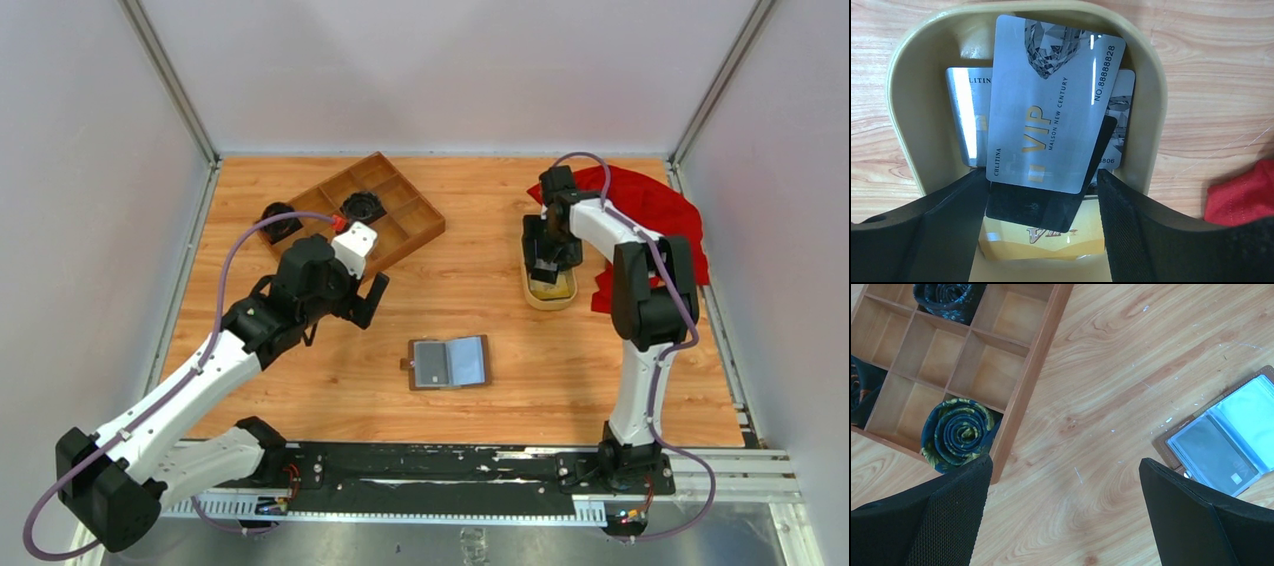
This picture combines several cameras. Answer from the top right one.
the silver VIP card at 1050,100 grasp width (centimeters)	4.9
